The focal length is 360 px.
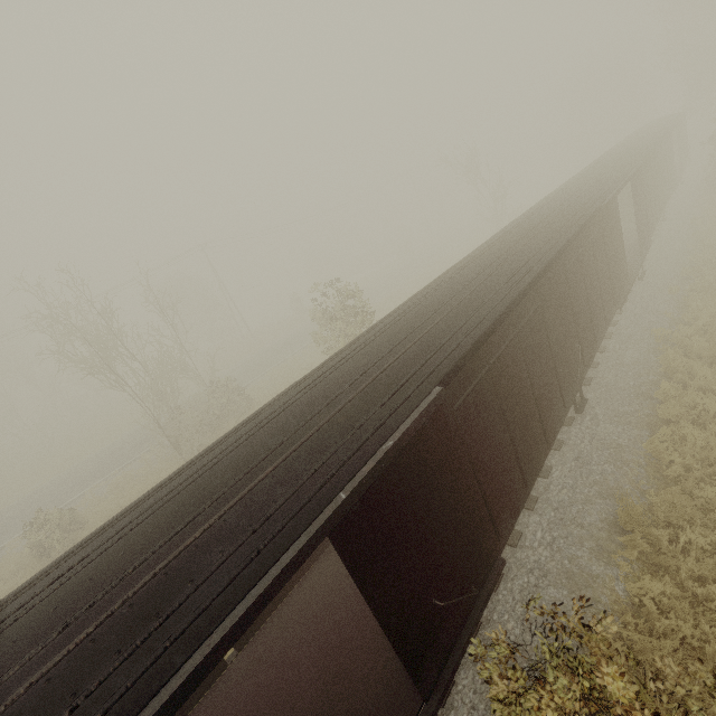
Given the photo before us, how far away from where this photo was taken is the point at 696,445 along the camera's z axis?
27.4 feet

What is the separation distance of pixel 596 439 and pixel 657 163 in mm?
18370

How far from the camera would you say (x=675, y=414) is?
375 inches

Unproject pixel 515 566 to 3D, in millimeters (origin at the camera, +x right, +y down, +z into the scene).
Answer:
(3173, 4212, 7227)

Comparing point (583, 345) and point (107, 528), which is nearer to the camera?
point (107, 528)

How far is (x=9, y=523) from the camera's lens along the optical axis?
21109 mm

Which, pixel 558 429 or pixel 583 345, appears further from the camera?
pixel 583 345

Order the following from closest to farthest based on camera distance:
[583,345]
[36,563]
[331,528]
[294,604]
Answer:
[331,528] < [294,604] < [583,345] < [36,563]

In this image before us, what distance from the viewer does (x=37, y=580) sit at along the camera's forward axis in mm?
4430

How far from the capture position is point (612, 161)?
1738 cm

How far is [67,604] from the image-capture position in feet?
11.7

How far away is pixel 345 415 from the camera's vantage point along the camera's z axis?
16.4 feet

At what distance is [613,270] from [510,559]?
1020cm

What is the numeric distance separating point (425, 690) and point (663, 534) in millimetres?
5724

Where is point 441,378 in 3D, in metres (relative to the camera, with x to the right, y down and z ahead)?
(1.20, 0.30, 5.18)

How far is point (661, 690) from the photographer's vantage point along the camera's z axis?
5441mm

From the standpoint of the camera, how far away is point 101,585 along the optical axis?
3629 millimetres

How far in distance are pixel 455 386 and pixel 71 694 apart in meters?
5.11

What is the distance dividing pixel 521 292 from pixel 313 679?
7.63m

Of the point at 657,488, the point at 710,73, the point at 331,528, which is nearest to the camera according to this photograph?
the point at 331,528

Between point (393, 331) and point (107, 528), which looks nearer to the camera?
point (107, 528)

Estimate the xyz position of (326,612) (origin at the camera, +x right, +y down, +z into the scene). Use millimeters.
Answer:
(-586, 4674, 6574)
